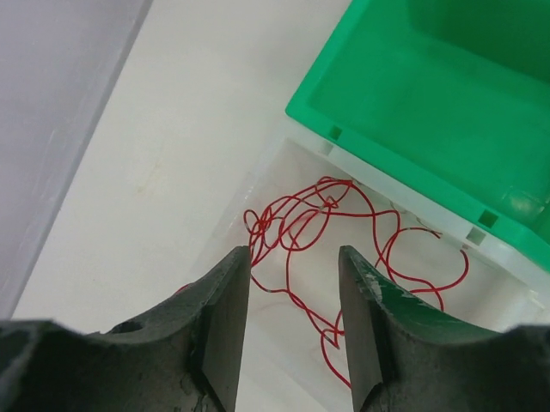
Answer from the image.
> what is distance of pixel [205, 162] to the camera
[m] Format: JSON
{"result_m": 0.332}
> What depth would a depth sensor at the camera report for pixel [203, 51]? [m] Format: JSON
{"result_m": 0.347}
> Work out how far pixel [362, 209] is from pixel [375, 247]. [m] Format: JSON
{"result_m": 0.028}
> Which one is closer up, pixel [375, 225] or pixel [66, 183]? Format: JSON
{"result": "pixel [375, 225]"}
> Depth-wise, pixel [375, 247] or pixel [22, 156]: which comes first? Format: JSON
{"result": "pixel [375, 247]"}
> Guess how far pixel [362, 209] is from the lens. [m] Format: JSON
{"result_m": 0.265}
> How far is pixel [205, 162] from pixel [66, 183]? [m] Format: JSON
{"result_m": 0.175}
> Measure the straight-line distance from pixel [375, 225] to pixel [22, 156]. [m] Format: JSON
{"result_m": 0.340}
